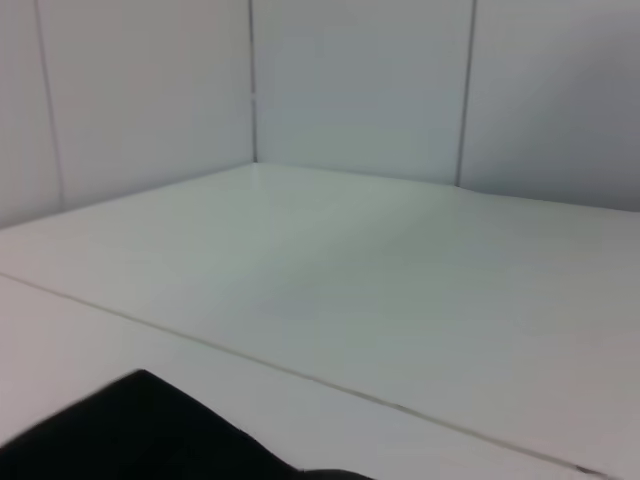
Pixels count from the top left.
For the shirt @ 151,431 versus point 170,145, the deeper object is point 170,145.
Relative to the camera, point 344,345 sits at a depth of 47.3cm.
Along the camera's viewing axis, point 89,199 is 89.9cm out.
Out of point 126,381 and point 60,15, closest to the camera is point 126,381.
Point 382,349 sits 46.7cm from the camera.
